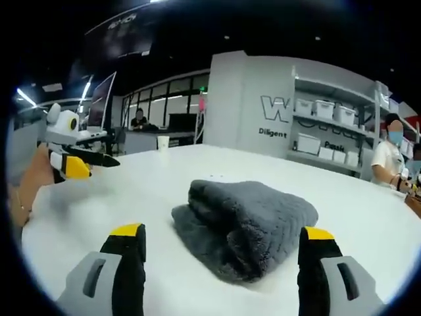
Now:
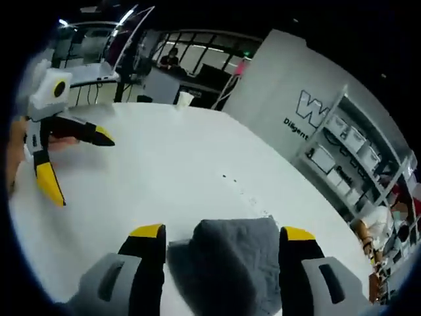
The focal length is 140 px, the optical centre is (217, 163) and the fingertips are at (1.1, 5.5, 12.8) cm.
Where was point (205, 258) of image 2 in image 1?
[207, 209]
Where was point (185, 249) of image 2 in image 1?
[187, 208]
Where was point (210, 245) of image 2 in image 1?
[208, 197]
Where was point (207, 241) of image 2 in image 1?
[203, 195]
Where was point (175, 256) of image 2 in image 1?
[178, 216]
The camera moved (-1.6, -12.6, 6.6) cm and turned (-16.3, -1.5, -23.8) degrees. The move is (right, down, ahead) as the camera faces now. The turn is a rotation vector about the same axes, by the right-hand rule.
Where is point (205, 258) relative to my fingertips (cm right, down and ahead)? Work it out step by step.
In image 1: (207, 209)
Lens distortion: too large to triangulate
Estimated depth ~ 14.2 cm
Right of the camera ~ -1.5 cm
Down from the camera ~ 11.6 cm
From the fingertips = (right, down, depth) - fingertips = (-1.5, 11.6, 14.2) - (1.1, 5.5, 12.8) = (-2.6, 6.1, 1.4) cm
Between the fingers? no
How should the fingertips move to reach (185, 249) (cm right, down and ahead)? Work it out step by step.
In image 1: (187, 208)
Lens distortion: too large to triangulate
Estimated depth ~ 15.8 cm
Right of the camera ~ -4.3 cm
Down from the camera ~ 11.5 cm
From the fingertips = (right, down, depth) - fingertips = (-4.3, 11.5, 15.8) - (1.1, 5.5, 12.8) = (-5.4, 6.0, 3.0) cm
Between the fingers? no
